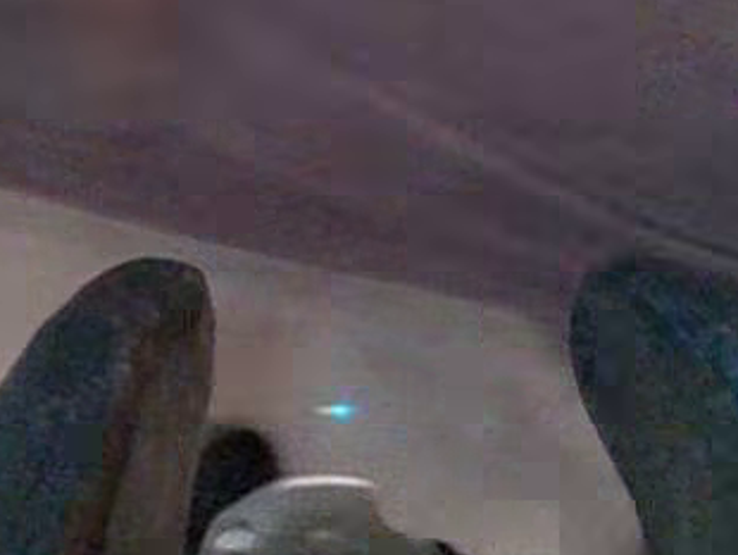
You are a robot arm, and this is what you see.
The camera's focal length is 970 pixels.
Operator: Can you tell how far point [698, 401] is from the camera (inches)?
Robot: 3.0 in
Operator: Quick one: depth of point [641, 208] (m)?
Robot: 0.244 m
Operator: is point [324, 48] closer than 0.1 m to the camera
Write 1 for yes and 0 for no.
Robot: 0
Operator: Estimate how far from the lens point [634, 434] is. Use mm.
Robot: 90 mm
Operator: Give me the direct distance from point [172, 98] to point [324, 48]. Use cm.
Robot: 4.0 cm
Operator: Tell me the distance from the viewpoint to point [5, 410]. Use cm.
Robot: 6.6 cm
